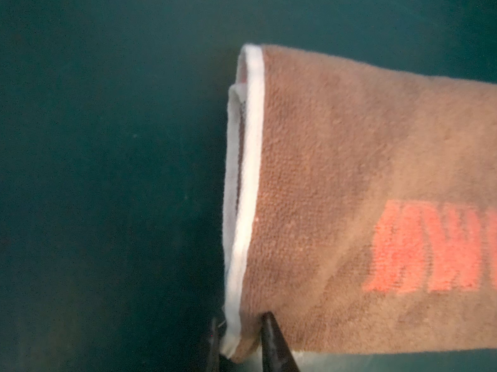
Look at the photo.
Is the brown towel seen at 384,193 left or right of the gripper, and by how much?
It comes to 6 centimetres right.
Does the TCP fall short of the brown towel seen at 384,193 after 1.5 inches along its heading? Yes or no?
no
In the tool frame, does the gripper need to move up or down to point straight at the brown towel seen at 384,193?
It's up in the gripper's frame.
